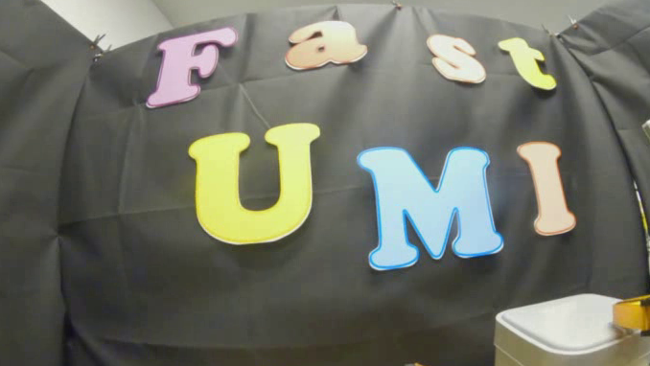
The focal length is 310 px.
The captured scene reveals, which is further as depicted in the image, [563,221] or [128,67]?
[128,67]

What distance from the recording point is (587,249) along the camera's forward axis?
63.9 cm

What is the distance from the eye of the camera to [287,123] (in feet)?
2.563

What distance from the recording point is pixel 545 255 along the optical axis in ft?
2.119

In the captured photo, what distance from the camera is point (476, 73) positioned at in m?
0.765

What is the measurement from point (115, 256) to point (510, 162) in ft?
3.703

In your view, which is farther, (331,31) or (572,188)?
(331,31)

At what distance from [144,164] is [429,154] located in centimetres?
77.2

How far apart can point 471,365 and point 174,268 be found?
835 mm

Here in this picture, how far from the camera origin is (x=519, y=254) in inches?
25.97

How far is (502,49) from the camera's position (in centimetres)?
73.0

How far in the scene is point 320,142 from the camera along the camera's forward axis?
2.489ft

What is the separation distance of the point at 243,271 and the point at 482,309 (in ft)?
1.995

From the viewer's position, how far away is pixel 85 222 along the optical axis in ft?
2.394

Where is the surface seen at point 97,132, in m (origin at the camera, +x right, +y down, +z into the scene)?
(-0.755, -0.236, 0.816)

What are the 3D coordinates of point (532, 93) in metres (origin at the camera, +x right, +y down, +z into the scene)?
(0.615, -0.344, 0.743)

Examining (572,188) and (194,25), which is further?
(194,25)

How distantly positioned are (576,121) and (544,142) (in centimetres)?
17.5

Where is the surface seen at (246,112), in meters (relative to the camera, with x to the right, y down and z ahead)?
(-0.208, -0.223, 0.798)

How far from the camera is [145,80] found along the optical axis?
845 mm

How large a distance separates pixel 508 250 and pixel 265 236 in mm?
616
